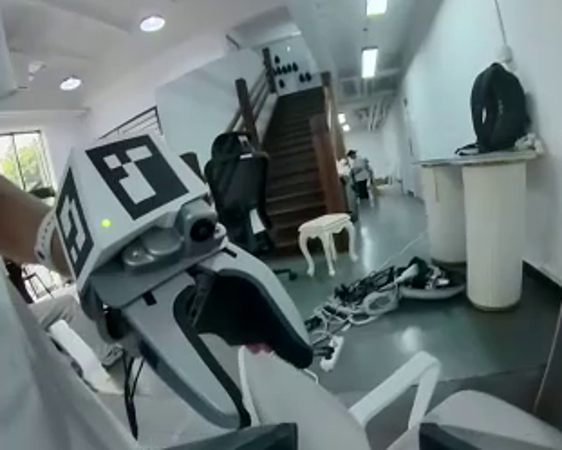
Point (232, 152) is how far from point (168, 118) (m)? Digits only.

1.96

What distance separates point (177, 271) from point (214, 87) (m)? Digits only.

4.53

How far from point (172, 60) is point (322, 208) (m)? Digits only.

2.89

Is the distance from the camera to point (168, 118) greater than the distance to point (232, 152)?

Yes.

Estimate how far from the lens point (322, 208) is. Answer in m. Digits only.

3.13

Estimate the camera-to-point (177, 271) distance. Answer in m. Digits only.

0.18

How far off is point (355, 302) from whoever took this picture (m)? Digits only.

1.44

